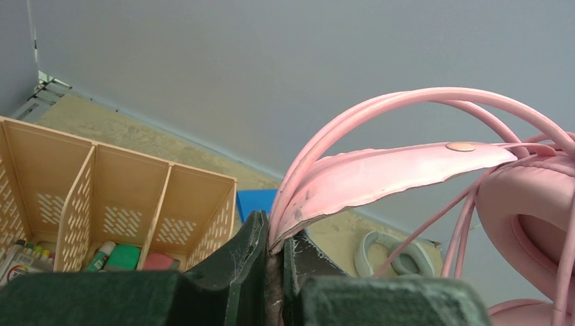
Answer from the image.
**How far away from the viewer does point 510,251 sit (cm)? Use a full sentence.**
The distance between the lens and point 510,251 is 16.8 cm.

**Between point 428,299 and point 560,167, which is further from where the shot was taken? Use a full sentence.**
Of the pair point 560,167 and point 428,299, the one farther out is point 560,167.

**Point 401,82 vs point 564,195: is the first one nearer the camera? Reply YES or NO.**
NO

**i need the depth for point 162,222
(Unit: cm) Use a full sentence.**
In this image, the depth of point 162,222 is roughly 45.9 cm.

